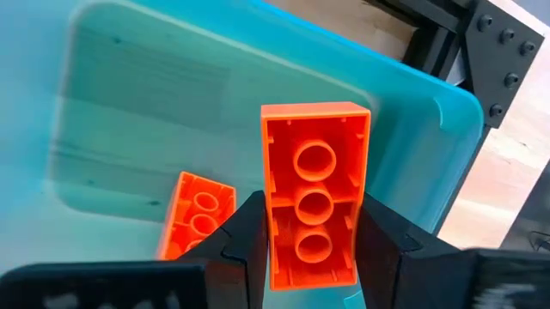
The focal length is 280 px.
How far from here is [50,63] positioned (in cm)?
12.7

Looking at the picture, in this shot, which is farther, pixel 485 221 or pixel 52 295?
pixel 485 221

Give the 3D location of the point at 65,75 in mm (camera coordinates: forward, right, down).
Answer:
(130, -101, -37)

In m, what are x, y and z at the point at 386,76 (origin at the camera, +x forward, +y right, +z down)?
(0.134, 0.051, -0.038)

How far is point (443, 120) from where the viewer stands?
5.64 inches

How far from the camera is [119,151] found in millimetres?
147

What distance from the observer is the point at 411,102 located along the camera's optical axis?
0.16 m

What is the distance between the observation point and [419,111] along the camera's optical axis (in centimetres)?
15.8

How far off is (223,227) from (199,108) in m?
0.09

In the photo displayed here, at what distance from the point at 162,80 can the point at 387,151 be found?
0.14 metres

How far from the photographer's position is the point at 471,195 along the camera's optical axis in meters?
0.24

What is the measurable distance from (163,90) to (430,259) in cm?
13.9

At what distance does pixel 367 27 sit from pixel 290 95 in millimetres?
62

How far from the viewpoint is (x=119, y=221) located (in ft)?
0.52

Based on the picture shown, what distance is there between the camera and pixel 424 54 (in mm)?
168

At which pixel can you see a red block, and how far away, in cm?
(315,163), 8.6 cm

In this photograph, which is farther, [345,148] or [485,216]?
[485,216]

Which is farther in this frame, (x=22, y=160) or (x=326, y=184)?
(x=22, y=160)
